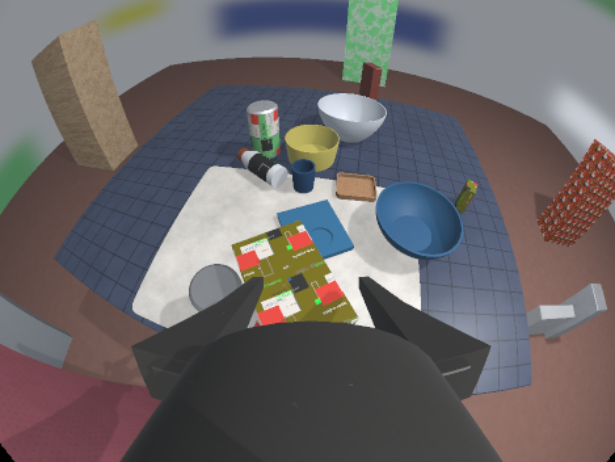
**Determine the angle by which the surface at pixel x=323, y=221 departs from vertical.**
89 deg

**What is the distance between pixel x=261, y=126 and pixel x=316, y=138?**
6 inches

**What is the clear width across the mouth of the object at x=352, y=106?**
7 inches

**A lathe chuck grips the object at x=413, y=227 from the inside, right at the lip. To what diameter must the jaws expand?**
6 inches

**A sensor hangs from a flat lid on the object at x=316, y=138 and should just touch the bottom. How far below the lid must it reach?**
2 inches

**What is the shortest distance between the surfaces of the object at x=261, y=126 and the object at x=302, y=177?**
4 inches

